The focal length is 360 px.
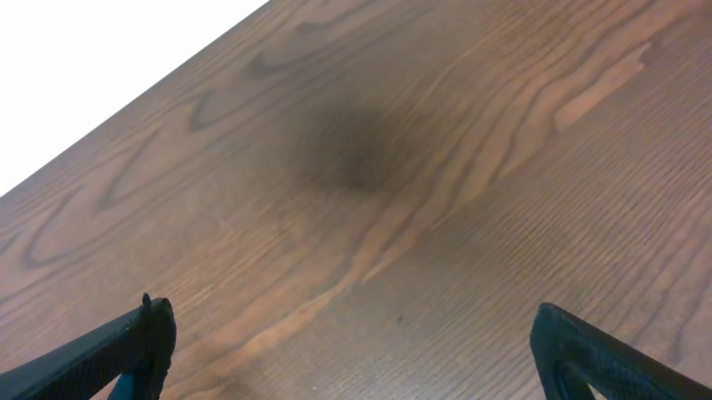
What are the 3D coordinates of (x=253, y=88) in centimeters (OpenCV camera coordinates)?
(-11.4, -12.6, 41.3)

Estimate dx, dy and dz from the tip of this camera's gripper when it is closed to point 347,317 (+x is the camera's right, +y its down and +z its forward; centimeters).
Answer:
(-0.4, 6.7, 21.5)

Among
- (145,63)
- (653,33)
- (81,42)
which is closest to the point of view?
(653,33)

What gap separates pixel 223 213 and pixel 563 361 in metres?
0.340

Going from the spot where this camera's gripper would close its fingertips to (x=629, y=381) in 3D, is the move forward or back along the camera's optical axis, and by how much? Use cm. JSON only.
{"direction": "back", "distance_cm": 3.3}

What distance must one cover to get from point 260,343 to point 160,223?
0.559ft

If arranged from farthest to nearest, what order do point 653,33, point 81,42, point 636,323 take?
point 81,42 → point 653,33 → point 636,323

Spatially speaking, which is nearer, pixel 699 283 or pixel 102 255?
pixel 699 283

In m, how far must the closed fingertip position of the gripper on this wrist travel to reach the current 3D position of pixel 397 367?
0.223

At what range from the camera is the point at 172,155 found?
405 millimetres

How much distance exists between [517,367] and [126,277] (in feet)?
1.226

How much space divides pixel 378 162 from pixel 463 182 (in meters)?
0.081

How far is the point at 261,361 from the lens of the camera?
0.313 meters

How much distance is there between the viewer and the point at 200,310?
0.340m

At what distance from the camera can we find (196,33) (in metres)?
0.425

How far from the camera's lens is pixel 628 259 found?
28.0 cm

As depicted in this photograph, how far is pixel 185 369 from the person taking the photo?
32.5 centimetres

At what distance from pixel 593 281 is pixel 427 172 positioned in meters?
0.159

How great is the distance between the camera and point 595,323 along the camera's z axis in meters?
0.271

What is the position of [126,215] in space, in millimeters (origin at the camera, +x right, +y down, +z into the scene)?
(-248, 18, 392)

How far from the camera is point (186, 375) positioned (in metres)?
0.323

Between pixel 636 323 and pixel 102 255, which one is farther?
pixel 102 255

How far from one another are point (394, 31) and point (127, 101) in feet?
1.086

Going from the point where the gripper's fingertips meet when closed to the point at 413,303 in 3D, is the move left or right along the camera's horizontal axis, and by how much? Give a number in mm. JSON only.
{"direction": "right", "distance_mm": 51}

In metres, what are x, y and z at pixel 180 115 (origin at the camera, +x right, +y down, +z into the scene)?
(-0.202, -0.098, 0.421)

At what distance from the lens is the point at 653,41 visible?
1.091ft

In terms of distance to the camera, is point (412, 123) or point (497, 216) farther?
point (412, 123)
